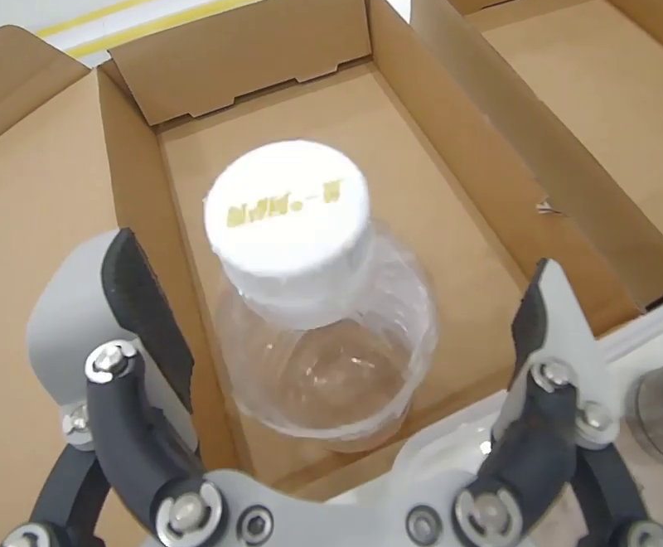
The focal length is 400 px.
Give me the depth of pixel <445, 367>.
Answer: 23.3 cm from the camera.
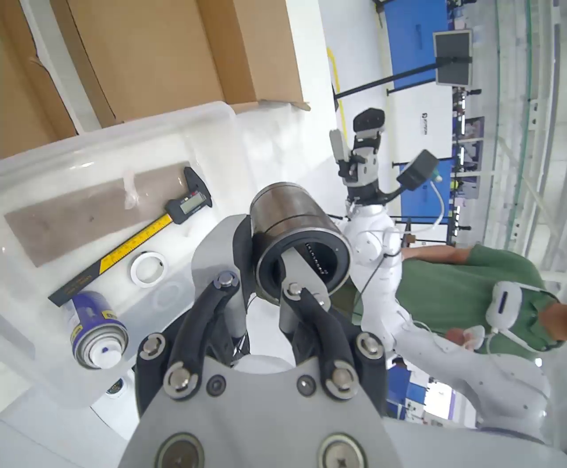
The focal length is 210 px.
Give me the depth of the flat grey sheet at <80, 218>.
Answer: 22.9 cm from the camera.
